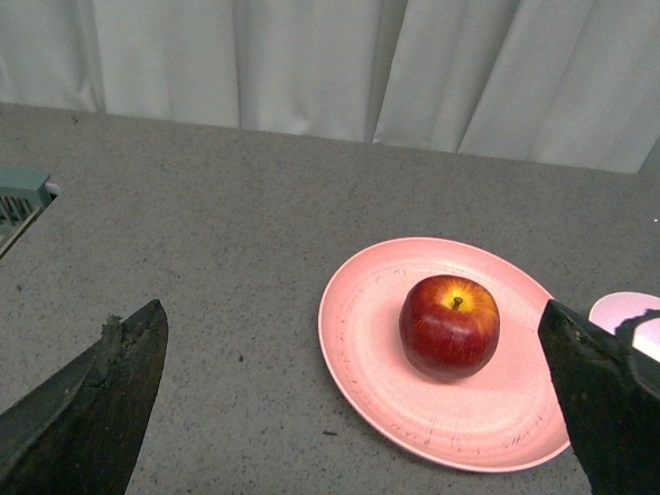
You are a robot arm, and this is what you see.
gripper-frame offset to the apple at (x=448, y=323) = Right 0.09m / down 0.16m / forward 0.17m
